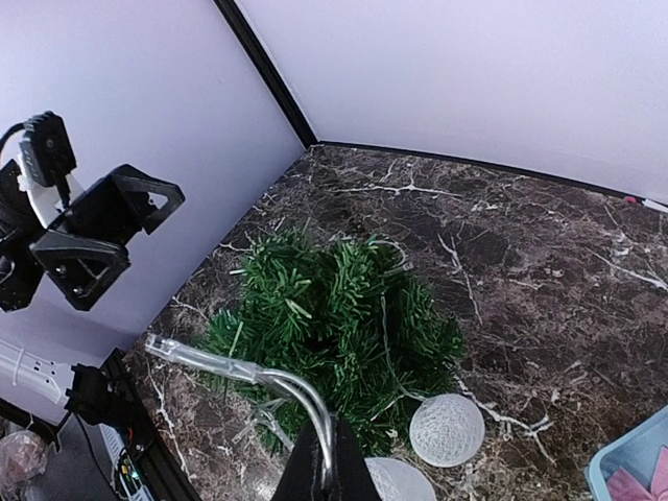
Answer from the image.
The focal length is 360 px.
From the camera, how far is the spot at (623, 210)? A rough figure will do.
It's 16in away.
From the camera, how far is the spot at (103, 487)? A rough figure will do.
It's 19in away.
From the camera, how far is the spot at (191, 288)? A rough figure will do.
It's 29in away.
